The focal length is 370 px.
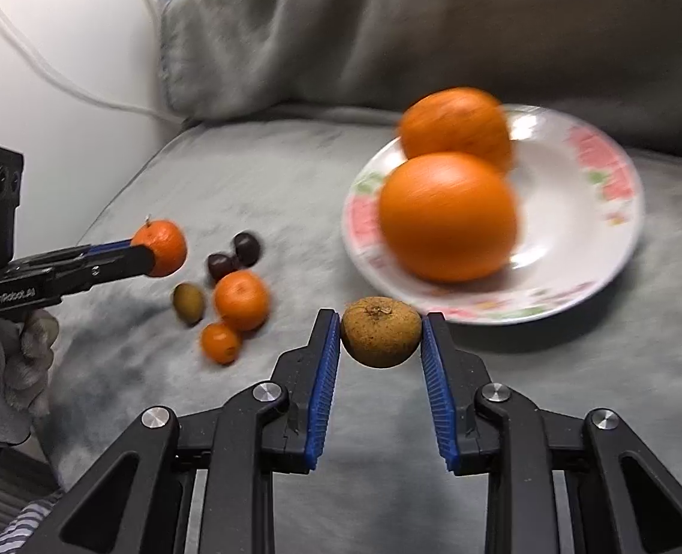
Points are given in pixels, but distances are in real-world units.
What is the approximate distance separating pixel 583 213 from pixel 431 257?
0.340 feet

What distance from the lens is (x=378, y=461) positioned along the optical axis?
158 mm

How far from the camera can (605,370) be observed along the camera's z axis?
0.140 m

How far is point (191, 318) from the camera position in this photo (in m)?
0.251

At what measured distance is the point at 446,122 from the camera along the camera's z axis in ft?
0.602

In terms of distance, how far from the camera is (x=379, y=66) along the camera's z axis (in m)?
0.287

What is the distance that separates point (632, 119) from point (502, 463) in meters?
0.273

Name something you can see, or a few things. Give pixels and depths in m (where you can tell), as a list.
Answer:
- small brown fruit (380, 331): 0.119 m
- small orange fruit (221, 343): 0.217 m
- flowered plate (601, 210): 0.171 m
- mandarin (240, 300): 0.220 m
- cable (19, 43)

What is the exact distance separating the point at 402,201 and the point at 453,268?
0.133 ft

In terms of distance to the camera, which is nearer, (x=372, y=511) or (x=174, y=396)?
(x=372, y=511)

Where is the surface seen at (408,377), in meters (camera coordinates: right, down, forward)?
(0.033, 0.051, 0.180)

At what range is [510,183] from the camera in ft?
0.734

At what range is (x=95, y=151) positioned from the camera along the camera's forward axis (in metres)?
0.423

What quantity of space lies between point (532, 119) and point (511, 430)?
0.237 metres

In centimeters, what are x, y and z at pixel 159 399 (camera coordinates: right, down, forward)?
(-12.5, 8.7, 22.2)

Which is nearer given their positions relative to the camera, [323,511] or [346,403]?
[323,511]

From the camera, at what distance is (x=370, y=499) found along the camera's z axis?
14.8 cm

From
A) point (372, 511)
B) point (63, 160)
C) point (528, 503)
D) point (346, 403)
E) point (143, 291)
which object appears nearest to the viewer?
point (528, 503)
